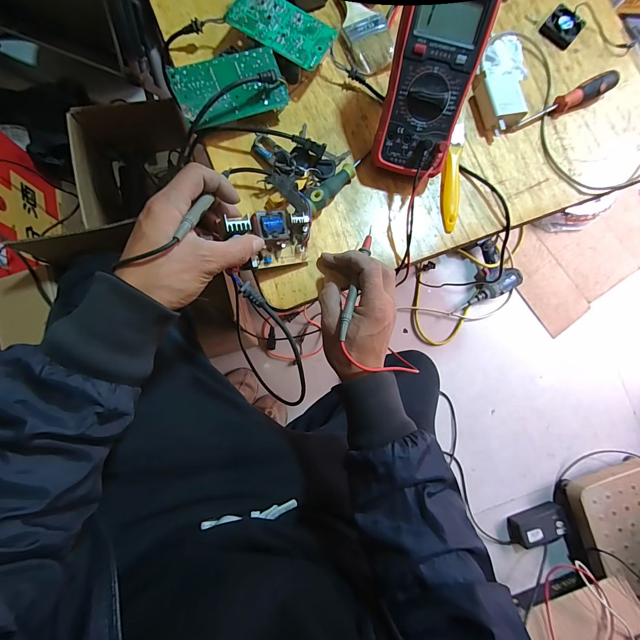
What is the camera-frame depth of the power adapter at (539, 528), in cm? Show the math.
Edges: (509, 537), (564, 517)
True size across the view ~ 16.0 cm
Apparent size = sqrt((564 - 509)**2 + (537 - 517)**2) = 59 px
Focal length ~ 330 px
Distance from the camera = focal length * true size / apparent size = 330 * 16.0 / 59 = 89.5 cm
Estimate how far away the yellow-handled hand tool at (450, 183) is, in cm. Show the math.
Edges: (456, 124), (447, 234)
True size across the view ~ 14.1 cm
Apparent size = sqrt((456 - 447)**2 + (234 - 124)**2) = 110 px
Distance from the camera = focal length * true size / apparent size = 330 * 14.1 / 110 = 42.3 cm
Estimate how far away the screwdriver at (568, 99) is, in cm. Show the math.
Edges: (519, 128), (619, 72)
True size across the view ~ 15.8 cm
Apparent size = sqrt((619 - 519)**2 + (128 - 72)**2) = 115 px
Distance from the camera = focal length * true size / apparent size = 330 * 15.8 / 115 = 45.3 cm
